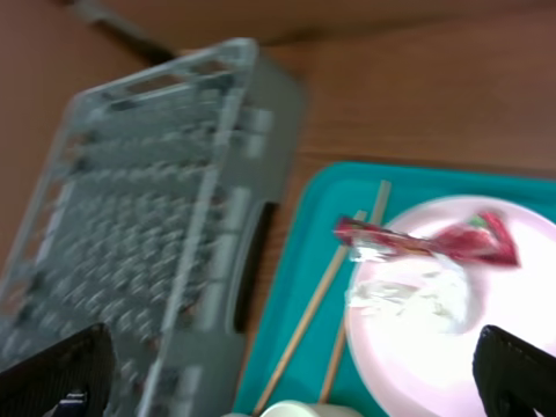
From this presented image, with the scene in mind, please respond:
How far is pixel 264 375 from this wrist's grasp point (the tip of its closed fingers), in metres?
0.323

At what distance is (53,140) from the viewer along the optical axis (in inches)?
30.76

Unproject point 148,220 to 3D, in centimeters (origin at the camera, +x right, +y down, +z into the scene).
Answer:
(-18.8, 1.8, 55.7)

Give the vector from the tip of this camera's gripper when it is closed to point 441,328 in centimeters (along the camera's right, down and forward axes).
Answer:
(12.4, 5.9, 19.3)

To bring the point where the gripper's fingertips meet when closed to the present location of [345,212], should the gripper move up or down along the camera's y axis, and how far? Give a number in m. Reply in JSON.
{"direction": "up", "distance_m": 0.030}

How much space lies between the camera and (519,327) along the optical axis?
0.257 metres

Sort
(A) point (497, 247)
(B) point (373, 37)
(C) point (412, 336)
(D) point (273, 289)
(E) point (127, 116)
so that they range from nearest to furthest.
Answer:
1. (A) point (497, 247)
2. (C) point (412, 336)
3. (D) point (273, 289)
4. (B) point (373, 37)
5. (E) point (127, 116)

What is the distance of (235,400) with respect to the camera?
38.9cm

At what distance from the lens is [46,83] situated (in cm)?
76.1

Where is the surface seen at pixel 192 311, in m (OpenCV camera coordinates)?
(-0.086, 0.104, 0.386)

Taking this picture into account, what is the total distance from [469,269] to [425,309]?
0.047 m

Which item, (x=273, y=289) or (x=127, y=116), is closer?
(x=273, y=289)

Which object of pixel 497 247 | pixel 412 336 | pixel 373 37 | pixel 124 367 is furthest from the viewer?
pixel 124 367

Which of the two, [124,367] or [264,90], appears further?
[124,367]

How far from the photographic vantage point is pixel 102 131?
74.1 cm

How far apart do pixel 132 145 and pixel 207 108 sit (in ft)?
0.627

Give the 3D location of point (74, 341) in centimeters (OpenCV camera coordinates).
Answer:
(-4.4, 2.9, 8.2)

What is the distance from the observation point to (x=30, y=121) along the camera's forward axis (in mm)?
748

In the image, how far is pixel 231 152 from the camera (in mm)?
402

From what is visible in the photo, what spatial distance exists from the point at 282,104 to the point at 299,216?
0.449ft

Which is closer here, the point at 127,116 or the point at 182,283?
the point at 182,283

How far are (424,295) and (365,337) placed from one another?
61 millimetres

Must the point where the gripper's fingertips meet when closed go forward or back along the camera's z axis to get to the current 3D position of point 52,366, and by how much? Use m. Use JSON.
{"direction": "back", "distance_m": 0.021}

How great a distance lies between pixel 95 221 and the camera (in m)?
0.667

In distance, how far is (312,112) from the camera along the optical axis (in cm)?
46.1

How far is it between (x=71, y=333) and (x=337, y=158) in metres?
0.506

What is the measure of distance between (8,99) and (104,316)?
0.471 m
